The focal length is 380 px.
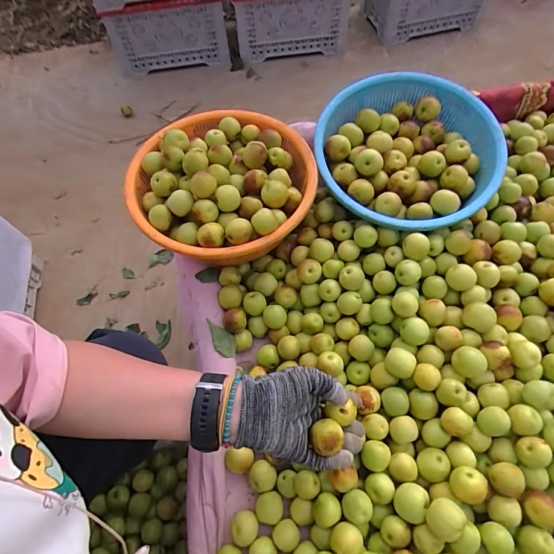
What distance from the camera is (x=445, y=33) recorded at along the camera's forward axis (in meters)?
1.500

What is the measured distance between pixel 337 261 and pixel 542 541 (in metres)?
0.372

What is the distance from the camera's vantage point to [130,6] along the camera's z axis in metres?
1.303

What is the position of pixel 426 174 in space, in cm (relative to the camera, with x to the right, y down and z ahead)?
(21.9, -15.0, 56.1)

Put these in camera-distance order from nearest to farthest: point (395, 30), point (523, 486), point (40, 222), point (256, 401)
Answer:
point (256, 401), point (523, 486), point (40, 222), point (395, 30)

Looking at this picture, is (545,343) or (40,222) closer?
(545,343)

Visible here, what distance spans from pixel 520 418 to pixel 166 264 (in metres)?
0.882

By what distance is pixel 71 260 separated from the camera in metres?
1.096

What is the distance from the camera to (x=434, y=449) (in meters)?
0.434

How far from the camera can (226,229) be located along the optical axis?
1.587 ft

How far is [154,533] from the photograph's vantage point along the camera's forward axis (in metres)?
0.598

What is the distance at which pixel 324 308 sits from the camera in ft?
1.728

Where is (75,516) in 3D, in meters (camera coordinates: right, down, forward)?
(-0.152, 0.181, 0.290)

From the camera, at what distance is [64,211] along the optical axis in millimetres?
1211

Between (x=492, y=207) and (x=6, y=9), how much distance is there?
2.381 metres

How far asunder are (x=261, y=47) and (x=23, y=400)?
149.6 cm

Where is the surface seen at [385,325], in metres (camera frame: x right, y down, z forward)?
(0.145, 0.065, 0.511)

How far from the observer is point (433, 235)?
0.525 meters

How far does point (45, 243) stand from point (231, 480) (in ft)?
3.285

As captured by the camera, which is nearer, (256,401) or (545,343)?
(256,401)

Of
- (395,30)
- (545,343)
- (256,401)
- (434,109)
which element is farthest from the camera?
(395,30)

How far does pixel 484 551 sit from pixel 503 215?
0.420 metres
